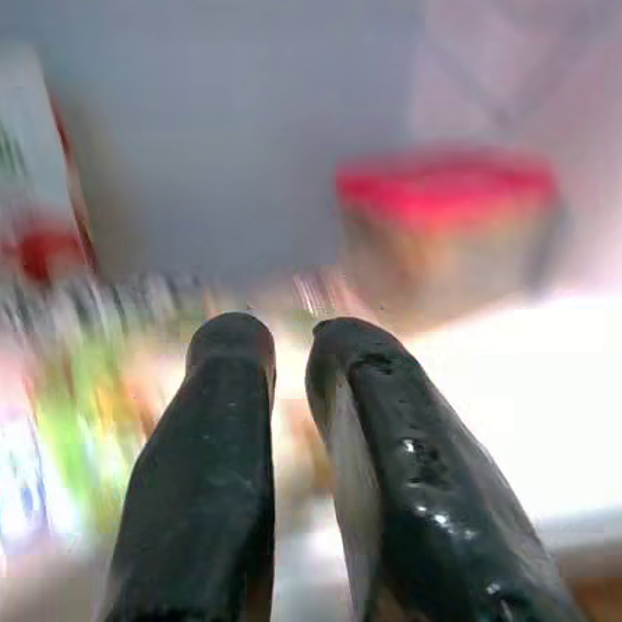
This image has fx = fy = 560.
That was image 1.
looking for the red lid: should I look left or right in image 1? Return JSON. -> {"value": "right"}
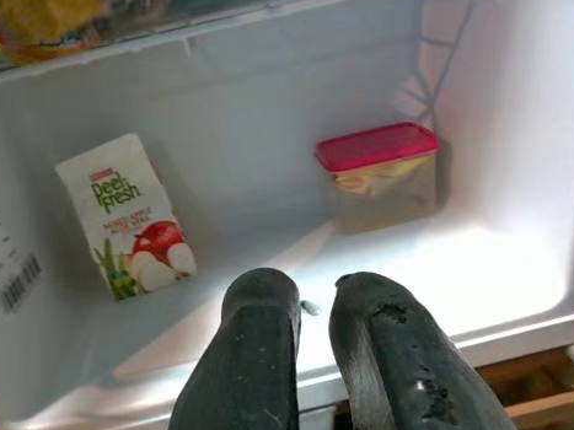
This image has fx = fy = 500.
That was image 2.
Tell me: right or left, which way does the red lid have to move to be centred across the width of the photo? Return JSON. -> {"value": "left"}
